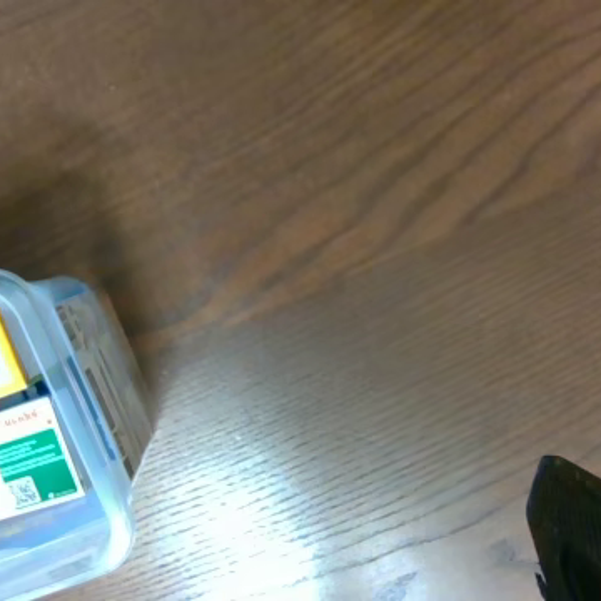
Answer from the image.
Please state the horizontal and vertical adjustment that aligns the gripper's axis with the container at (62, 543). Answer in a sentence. It's 9.5 cm to the left and 14.3 cm down.
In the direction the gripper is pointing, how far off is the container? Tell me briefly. 11.3 cm forward.
